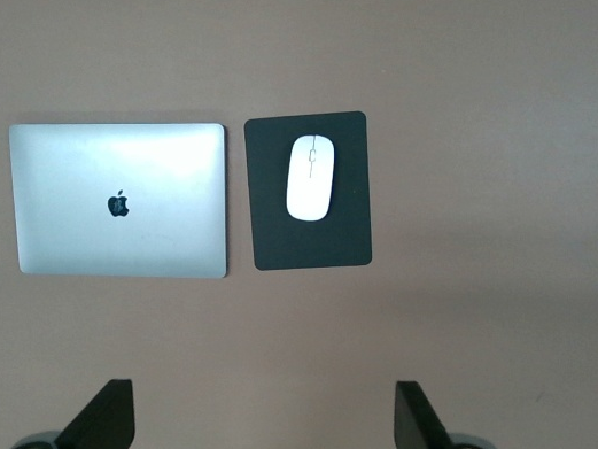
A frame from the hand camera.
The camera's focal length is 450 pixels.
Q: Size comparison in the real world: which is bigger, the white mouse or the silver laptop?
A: silver laptop
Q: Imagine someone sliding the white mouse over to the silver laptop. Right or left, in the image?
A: left
